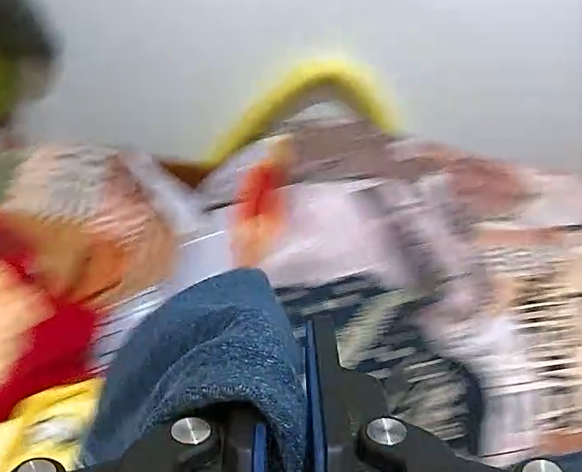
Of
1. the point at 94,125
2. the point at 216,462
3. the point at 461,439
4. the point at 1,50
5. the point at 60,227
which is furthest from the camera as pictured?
the point at 94,125

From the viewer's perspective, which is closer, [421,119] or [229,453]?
[229,453]

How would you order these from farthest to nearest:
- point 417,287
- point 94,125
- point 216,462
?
point 94,125, point 417,287, point 216,462

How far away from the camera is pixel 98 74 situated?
4.432ft

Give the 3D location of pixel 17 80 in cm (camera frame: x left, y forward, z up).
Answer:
(85.6, 135.4, 47.5)

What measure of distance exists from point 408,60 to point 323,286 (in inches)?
41.77

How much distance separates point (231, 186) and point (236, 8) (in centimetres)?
80.6

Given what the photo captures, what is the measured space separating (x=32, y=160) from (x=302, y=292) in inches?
27.46

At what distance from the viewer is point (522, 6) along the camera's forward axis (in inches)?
45.81

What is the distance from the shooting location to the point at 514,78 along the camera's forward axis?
1282 millimetres

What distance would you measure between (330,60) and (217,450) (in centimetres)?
133.0

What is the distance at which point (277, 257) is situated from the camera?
52.6cm

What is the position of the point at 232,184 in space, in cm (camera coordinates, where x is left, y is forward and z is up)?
(7.4, 64.0, 6.6)

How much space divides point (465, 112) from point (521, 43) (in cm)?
26.1

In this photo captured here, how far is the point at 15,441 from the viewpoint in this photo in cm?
34.0

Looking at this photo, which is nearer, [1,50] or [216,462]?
[216,462]

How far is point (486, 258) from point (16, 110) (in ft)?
4.791

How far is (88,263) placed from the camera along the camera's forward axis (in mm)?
728

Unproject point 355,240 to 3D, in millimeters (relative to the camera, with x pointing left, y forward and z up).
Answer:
(-71, 548, -5)

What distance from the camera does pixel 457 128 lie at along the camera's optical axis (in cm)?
138.4

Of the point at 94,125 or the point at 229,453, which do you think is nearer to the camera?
the point at 229,453

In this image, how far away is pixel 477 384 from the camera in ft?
1.159

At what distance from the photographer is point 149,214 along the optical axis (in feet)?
2.743
